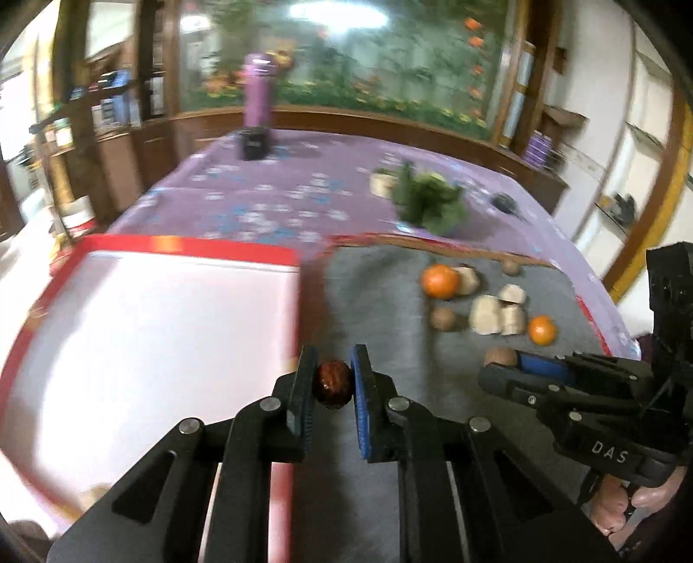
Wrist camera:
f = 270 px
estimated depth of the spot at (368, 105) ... 43.7 inches
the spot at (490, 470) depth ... 1.8 inches
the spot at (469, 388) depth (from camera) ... 7.1 inches
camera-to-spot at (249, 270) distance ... 9.5 inches
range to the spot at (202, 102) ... 39.9 inches
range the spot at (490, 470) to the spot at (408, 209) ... 12.2 inches
